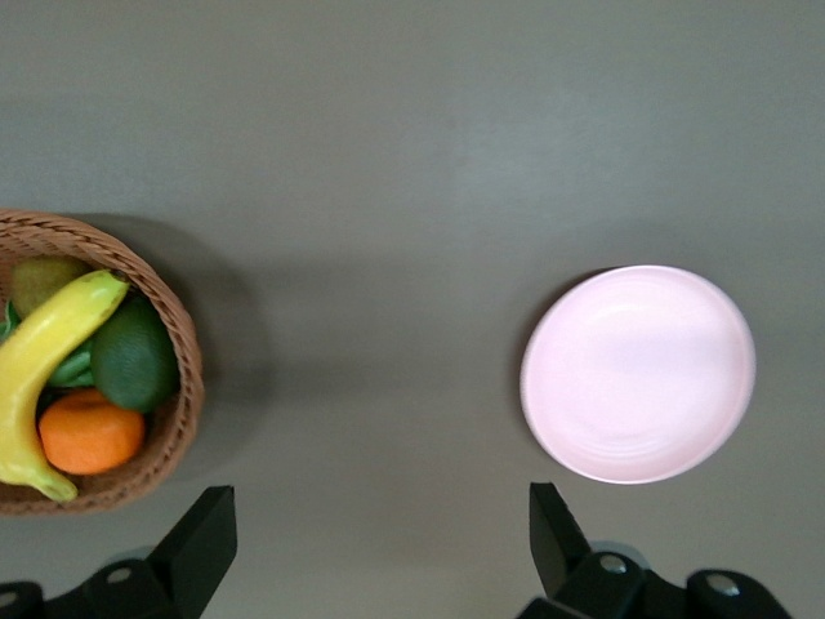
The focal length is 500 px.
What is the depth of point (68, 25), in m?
0.40
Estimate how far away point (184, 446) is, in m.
0.39
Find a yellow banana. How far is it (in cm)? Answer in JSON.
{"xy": [81, 306], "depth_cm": 35.4}
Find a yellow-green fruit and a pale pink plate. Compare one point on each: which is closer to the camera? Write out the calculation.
Yellow-green fruit: pixel (39, 276), depth ~ 37.8 cm
Pale pink plate: pixel (640, 366), depth ~ 44.2 cm
Compare the depths: 37.8 < 44.2
Answer: yellow-green fruit
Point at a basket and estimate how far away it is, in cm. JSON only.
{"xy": [30, 232], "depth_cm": 36.2}
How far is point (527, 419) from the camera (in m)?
0.44
